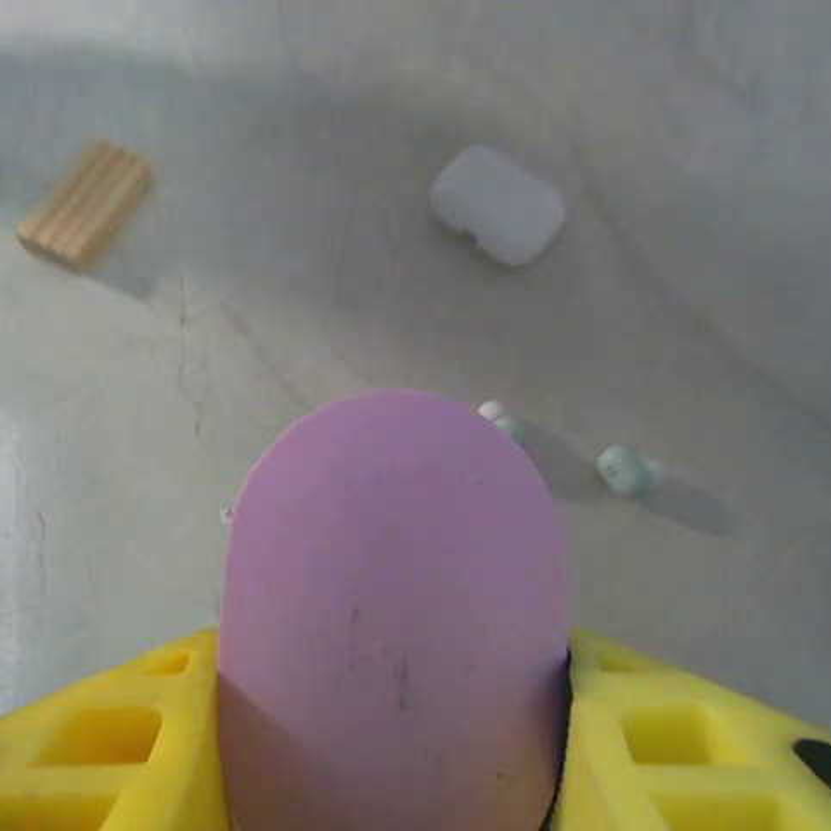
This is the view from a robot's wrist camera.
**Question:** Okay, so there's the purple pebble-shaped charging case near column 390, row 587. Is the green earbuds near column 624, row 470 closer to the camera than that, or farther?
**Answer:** farther

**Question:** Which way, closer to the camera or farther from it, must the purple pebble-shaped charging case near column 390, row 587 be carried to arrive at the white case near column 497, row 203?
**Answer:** farther

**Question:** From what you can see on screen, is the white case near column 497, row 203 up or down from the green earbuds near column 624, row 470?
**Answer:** up

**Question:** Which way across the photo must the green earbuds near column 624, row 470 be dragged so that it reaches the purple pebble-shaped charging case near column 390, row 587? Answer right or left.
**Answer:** left

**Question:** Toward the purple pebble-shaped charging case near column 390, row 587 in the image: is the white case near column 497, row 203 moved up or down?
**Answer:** down

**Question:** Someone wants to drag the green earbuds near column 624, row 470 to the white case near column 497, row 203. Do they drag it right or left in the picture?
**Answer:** left

